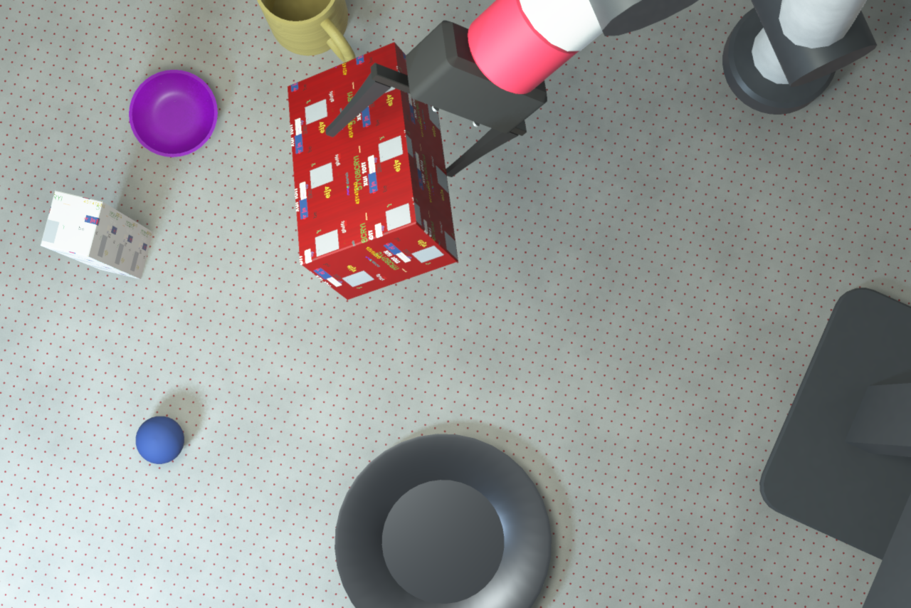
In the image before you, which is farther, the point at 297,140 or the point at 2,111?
the point at 2,111

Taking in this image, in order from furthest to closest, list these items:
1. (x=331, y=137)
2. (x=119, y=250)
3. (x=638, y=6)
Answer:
(x=119, y=250), (x=331, y=137), (x=638, y=6)

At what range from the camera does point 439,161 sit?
96.6 centimetres

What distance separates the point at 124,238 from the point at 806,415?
2.037 feet

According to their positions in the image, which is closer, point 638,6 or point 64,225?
point 638,6

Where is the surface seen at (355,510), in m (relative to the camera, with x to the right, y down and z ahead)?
(-0.089, 0.184, 1.221)

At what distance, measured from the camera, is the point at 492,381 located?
48.93 inches

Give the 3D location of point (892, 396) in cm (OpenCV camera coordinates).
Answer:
(36.8, 7.8, 115.1)

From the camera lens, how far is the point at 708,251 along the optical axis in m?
1.253

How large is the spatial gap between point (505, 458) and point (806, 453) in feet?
0.888

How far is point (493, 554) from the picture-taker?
122.6 cm

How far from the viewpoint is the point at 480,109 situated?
2.895ft

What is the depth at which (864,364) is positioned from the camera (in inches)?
48.60

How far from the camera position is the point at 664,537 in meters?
1.232

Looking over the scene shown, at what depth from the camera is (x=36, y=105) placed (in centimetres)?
126.3

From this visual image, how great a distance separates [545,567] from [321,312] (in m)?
0.305

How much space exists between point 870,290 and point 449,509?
43.0cm

